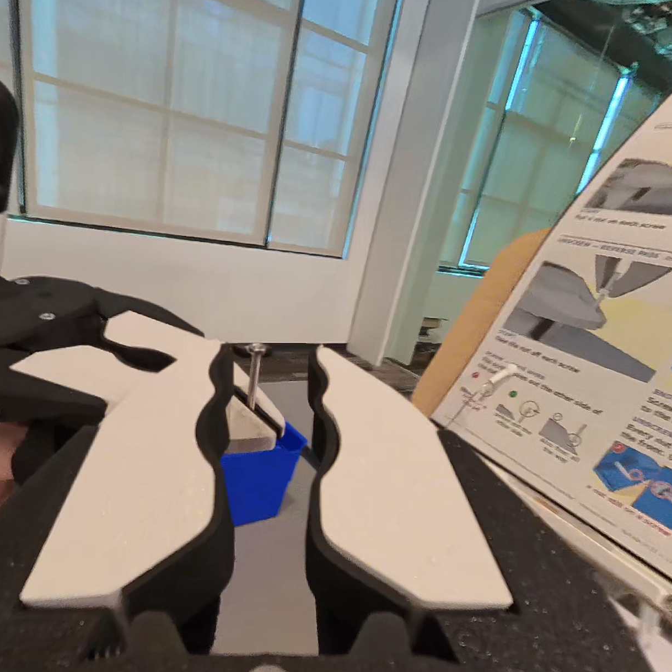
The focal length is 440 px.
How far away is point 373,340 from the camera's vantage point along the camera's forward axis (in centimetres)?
374.7

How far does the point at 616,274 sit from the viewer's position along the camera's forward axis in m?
0.405

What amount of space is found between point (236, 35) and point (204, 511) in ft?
10.942

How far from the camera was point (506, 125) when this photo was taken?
14.415 ft

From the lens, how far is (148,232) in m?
2.750

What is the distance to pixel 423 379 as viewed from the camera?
49.4cm

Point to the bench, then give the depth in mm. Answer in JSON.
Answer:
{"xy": [267, 590], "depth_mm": 371}

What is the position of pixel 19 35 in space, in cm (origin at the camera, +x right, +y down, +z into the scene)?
(-156.7, -145.9, 216.5)

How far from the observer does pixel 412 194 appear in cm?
348.2

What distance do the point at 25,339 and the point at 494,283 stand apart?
0.429 metres

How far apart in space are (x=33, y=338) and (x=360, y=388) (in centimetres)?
13.2

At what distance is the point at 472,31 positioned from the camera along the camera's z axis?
344.4 cm

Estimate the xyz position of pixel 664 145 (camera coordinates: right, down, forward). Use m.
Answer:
(0.273, -0.155, 0.446)

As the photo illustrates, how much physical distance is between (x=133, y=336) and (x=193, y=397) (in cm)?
9.1

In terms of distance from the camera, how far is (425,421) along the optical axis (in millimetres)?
98

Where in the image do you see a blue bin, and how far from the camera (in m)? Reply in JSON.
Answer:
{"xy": [258, 476], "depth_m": 0.427}
